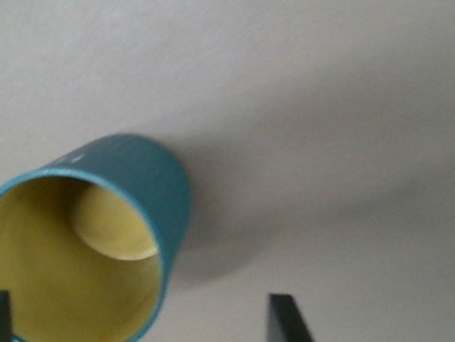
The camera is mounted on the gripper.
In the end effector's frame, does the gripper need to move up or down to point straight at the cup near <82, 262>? Down.
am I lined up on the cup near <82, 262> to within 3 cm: No.
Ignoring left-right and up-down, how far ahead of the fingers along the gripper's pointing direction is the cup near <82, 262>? Approx. 10.4 cm.
